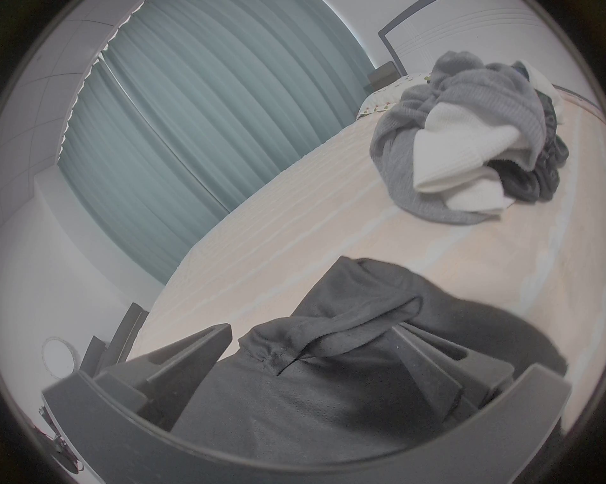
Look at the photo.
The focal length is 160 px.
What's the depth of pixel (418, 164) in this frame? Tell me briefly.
The distance between the lens and pixel (418, 164) is 11.5 cm.
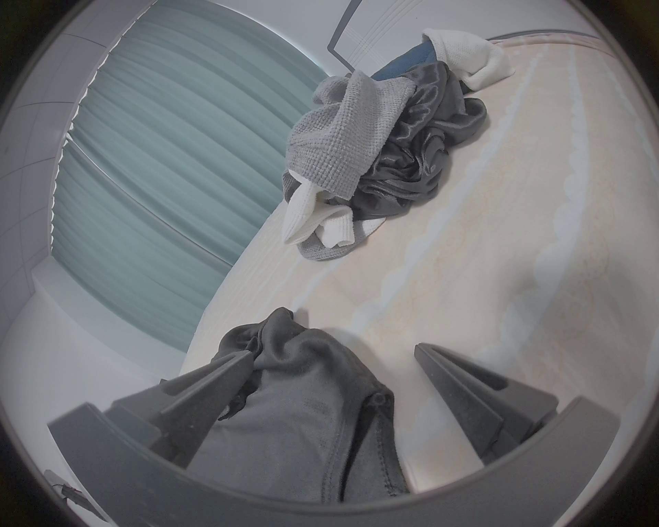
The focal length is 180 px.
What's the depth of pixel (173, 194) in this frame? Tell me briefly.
The distance between the lens and pixel (173, 194) is 107.0 cm.
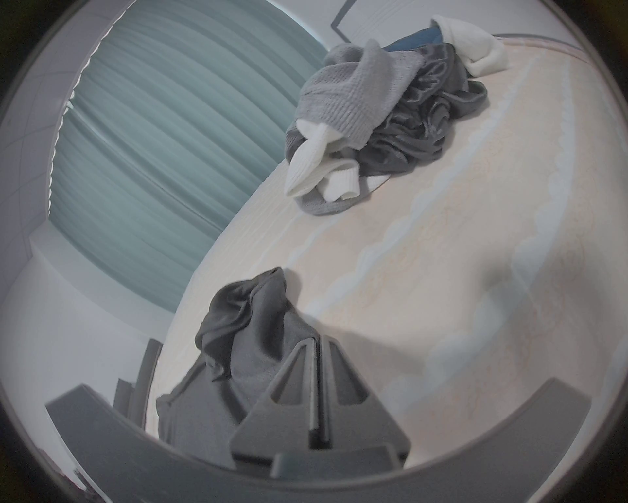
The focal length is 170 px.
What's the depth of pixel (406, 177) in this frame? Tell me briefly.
The distance between the lens and pixel (406, 177) is 13.0 cm.
